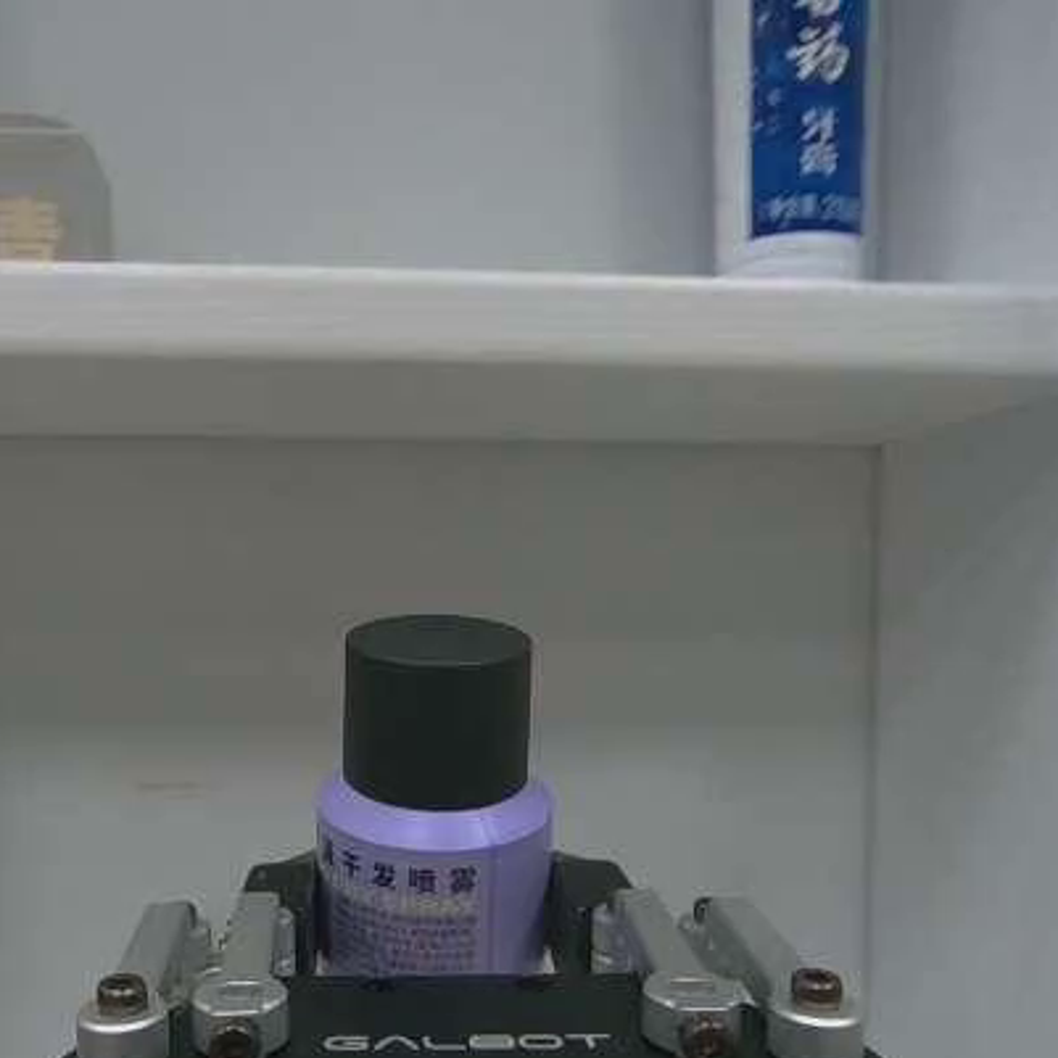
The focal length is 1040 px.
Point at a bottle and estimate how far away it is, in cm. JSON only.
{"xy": [792, 67], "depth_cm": 24.5}
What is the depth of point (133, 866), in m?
0.287
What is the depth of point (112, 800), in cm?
28.6
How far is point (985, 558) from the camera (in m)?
0.245
